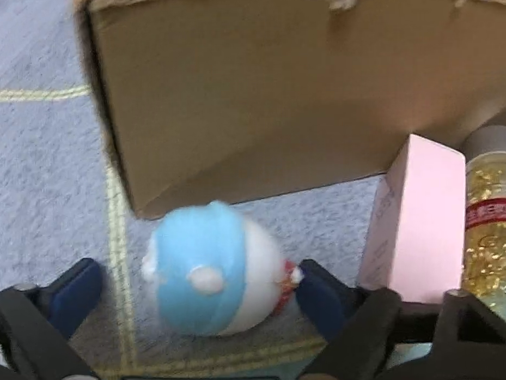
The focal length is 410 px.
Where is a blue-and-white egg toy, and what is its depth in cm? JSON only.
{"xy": [217, 271], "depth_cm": 11.6}
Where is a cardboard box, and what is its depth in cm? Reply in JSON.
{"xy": [244, 92], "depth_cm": 11.7}
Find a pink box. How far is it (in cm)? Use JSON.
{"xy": [414, 252], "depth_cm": 12.3}
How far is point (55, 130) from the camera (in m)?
0.203
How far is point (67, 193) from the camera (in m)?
0.180
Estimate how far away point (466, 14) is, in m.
0.100
